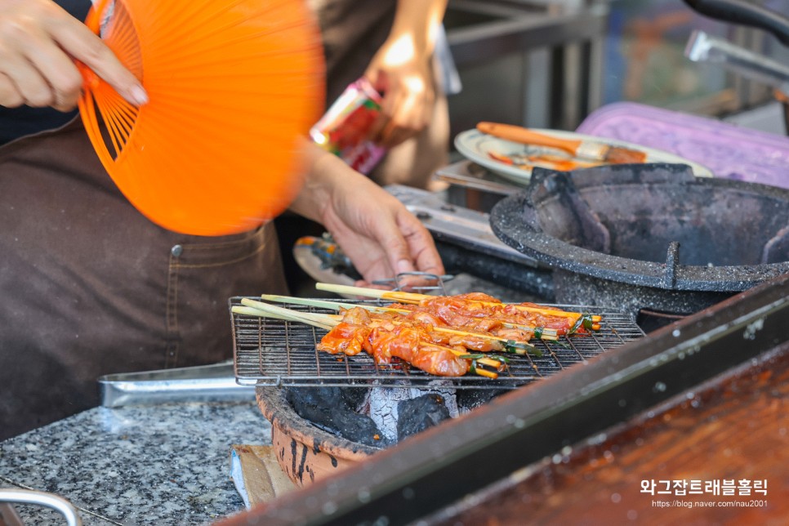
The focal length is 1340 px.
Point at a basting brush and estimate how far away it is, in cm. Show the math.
Location: (565, 144)
Edge pixels: (477, 126), (645, 160)
Span in the image = √((645 − 477)² + (160 − 126)²) = 171 px
True span ≈ 18.6 cm
Depth = focal length × true span / span in the image = 1340 × 18.6 / 171 = 145.8 cm
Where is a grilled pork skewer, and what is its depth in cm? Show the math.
Location: (477, 307)
Edge pixels: (315, 285), (597, 322)
Span in the image = √((597 − 315)² + (322 − 285)²) = 284 px
True span ≈ 22.2 cm
Depth = focal length × true span / span in the image = 1340 × 22.2 / 284 = 104.7 cm
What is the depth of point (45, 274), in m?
1.215
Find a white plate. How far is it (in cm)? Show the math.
Location: (516, 174)
Edge pixels: (455, 144), (710, 171)
Span in the image = √((710 − 455)² + (171 − 144)²) = 256 px
True span ≈ 28.1 cm
Depth = focal length × true span / span in the image = 1340 × 28.1 / 256 = 147.1 cm
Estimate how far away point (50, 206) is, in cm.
121.8
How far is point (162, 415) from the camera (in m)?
1.127
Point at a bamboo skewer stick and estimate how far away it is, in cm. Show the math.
Location: (388, 309)
Edge pixels: (260, 296), (557, 336)
Span in the image = √((557 − 260)² + (336 − 296)²) = 300 px
True span ≈ 22.7 cm
Depth = focal length × true span / span in the image = 1340 × 22.7 / 300 = 101.4 cm
